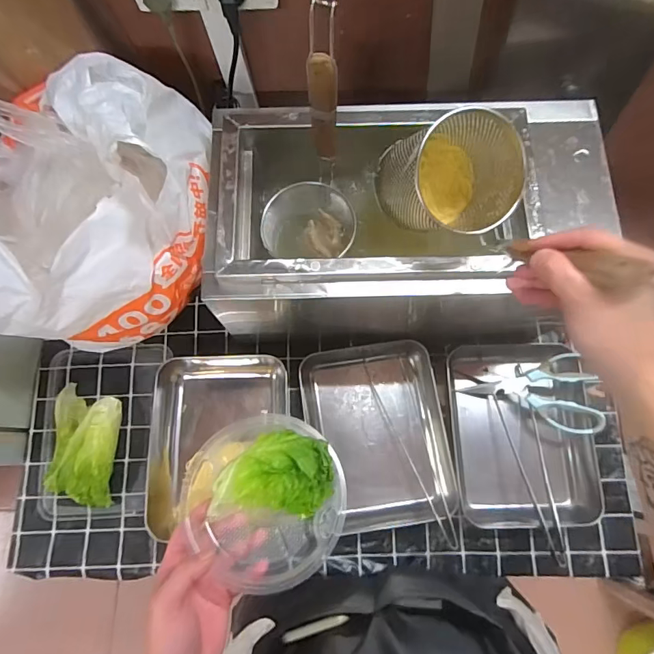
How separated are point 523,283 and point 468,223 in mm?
165

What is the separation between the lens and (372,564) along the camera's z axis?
66.4 centimetres

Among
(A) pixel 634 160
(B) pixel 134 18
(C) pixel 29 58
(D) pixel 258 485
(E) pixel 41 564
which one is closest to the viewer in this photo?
(D) pixel 258 485

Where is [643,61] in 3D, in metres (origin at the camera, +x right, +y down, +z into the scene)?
(0.440, -0.371, 0.633)

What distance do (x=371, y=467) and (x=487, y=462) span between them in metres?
0.180

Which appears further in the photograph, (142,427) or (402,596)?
(142,427)

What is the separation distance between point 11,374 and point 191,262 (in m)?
0.340

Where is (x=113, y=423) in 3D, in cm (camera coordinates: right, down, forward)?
(-31.5, 14.1, 67.6)

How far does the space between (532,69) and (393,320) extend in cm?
40.0

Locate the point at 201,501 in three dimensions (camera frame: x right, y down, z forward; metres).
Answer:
(-0.124, 0.172, 0.457)

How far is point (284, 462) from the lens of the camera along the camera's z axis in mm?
469

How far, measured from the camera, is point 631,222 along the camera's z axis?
134.8 cm

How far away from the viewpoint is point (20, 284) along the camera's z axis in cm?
46.9

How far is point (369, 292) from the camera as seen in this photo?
57.5cm

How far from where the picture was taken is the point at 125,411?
2.315 feet

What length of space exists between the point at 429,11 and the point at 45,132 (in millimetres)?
483

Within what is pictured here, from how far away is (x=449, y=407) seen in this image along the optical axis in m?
0.671

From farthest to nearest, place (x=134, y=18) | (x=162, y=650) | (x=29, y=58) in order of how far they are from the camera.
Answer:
(x=134, y=18), (x=29, y=58), (x=162, y=650)

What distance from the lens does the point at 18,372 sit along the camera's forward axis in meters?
0.690

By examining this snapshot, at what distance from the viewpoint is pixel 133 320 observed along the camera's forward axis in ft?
1.983

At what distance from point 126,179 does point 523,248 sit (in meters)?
0.409

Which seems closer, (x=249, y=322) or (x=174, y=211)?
(x=174, y=211)

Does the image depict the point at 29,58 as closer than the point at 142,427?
Yes
